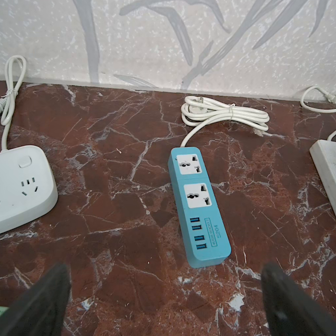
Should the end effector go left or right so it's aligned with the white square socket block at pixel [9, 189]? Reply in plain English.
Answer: The white square socket block at pixel [9, 189]? left.
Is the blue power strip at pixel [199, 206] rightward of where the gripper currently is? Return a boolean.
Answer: true
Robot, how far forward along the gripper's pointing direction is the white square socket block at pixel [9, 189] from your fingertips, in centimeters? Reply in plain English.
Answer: 16.9 cm ahead.
